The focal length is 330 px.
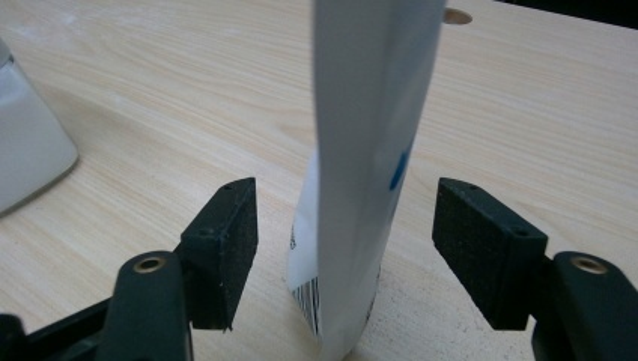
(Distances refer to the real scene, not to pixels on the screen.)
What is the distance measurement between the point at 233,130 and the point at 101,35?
0.206m

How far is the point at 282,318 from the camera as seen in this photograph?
14.4 cm

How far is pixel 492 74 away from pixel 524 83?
2.7 cm

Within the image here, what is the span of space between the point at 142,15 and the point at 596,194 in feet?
1.415

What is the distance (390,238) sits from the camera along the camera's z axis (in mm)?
173

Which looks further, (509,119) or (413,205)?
(509,119)

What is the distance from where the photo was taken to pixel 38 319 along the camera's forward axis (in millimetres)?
140

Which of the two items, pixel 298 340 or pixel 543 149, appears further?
pixel 543 149

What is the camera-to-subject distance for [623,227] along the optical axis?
7.21 inches

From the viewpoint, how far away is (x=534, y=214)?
0.612 feet

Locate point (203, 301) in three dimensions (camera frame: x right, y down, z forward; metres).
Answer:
(-0.024, 0.025, 0.068)

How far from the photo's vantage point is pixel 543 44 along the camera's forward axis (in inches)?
13.24

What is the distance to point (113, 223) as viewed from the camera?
17.4cm

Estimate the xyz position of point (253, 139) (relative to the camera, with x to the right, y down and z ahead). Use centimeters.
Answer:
(-4.4, -2.8, 22.2)

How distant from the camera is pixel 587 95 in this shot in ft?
0.898

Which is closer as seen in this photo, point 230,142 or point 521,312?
point 521,312

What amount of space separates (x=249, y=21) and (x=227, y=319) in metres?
0.346

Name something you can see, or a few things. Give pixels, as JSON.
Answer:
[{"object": "pouch", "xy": [361, 187]}]
